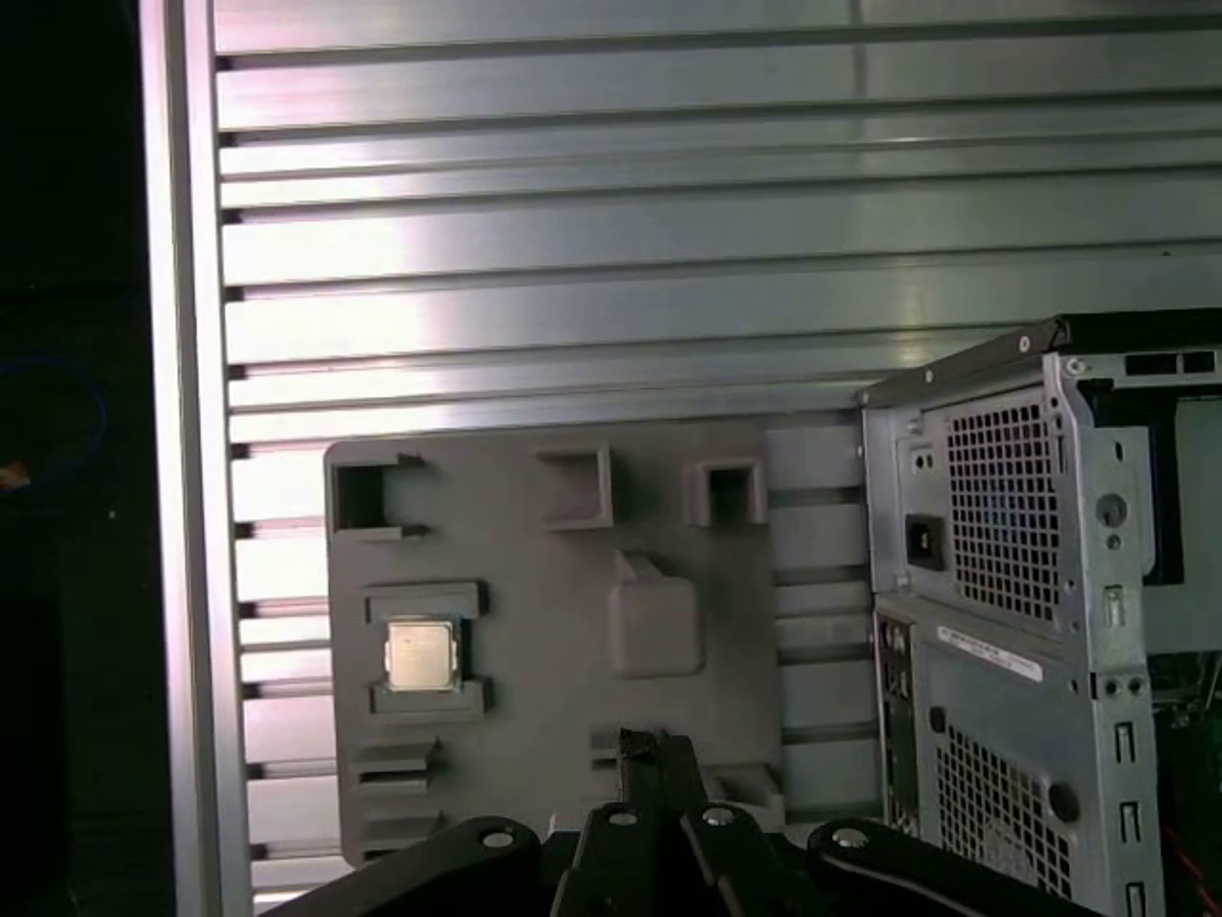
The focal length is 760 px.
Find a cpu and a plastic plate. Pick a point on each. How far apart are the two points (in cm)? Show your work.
Cpu: at (422, 656), depth ≈ 35.7 cm
Plastic plate: at (537, 612), depth ≈ 37.3 cm
Difference across the image ≈ 5.6 cm
Depth difference = 37.3 − 35.7 = 1.6 cm
Distance = √(difference across the image² + depth difference²) = √(5.6² + 1.6²) = 5.8 cm
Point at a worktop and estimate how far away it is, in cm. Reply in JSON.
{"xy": [575, 287], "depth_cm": 38.5}
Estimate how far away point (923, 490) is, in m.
0.345
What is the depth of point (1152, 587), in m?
0.224
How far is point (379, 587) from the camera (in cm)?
36.7
